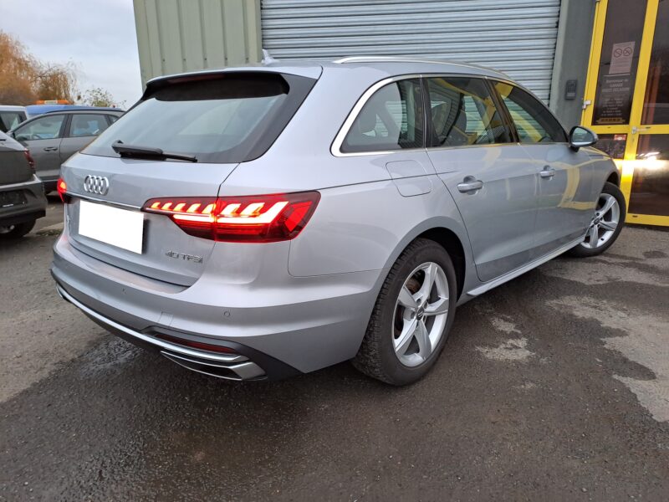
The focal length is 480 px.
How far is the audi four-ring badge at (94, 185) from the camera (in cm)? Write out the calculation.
Endpoints: (83, 185), (109, 185)
True size ≈ 9.5 cm
Size in the image = 109 − 83 = 26 px
Distance = focal length × true size ÷ size in the image = 480 × 9.5 ÷ 26 = 175.4 cm
